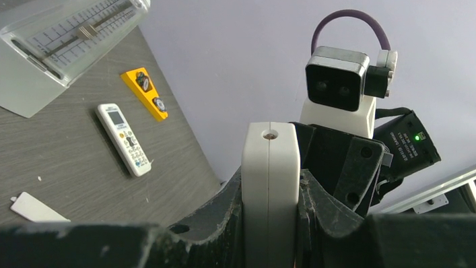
> How long is the remote control please (centimetres)? Roughly is fine.
13 cm
> distance from camera to the remote control (centimetres)? Roughly is fine.
47 cm
